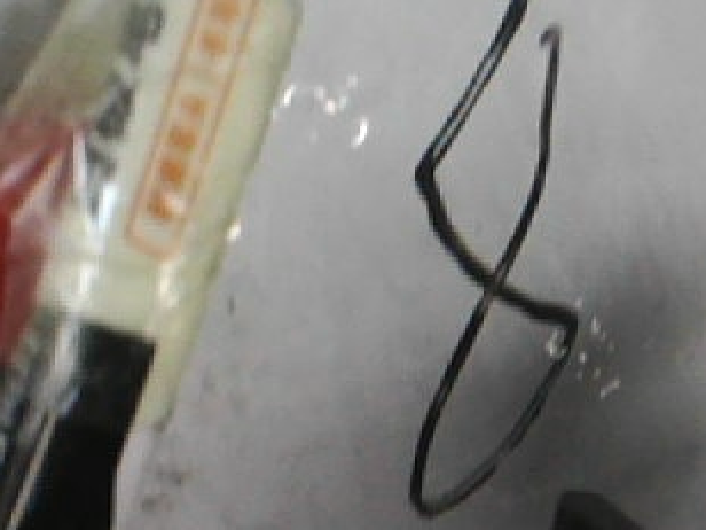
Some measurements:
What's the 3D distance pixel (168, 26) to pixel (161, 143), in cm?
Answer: 1 cm
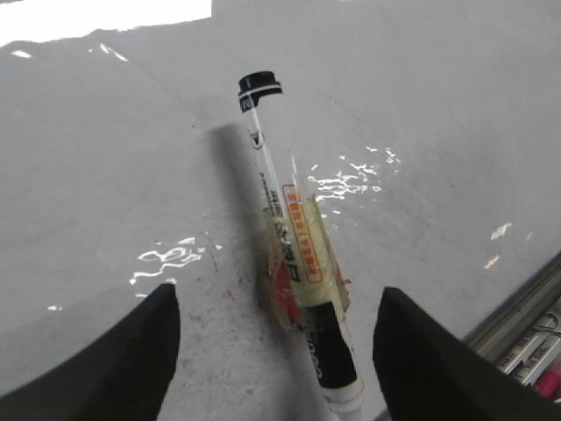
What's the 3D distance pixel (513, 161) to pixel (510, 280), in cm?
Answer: 8 cm
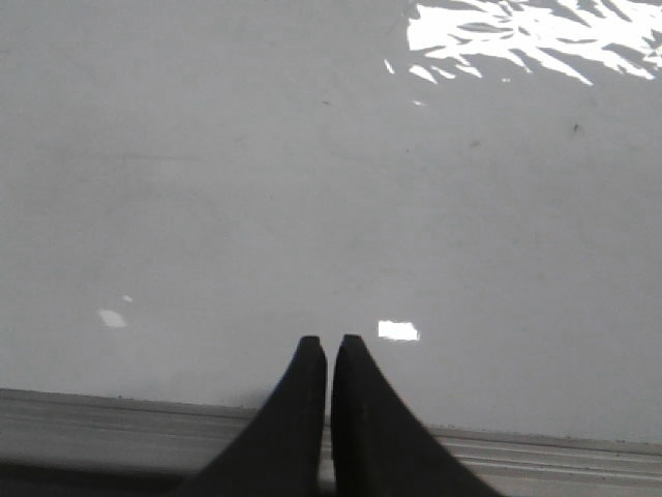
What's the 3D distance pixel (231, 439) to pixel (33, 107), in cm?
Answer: 13 cm
